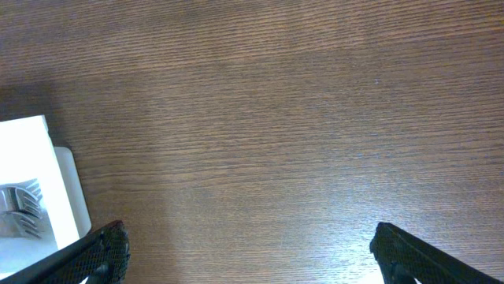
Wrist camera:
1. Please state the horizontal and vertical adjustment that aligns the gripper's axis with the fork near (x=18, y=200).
Aligning the claw with the fork near (x=18, y=200) in the gripper's frame takes 21.1 centimeters to the left and 7.4 centimeters down.
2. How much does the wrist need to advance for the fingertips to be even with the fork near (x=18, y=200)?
11.4 centimeters.
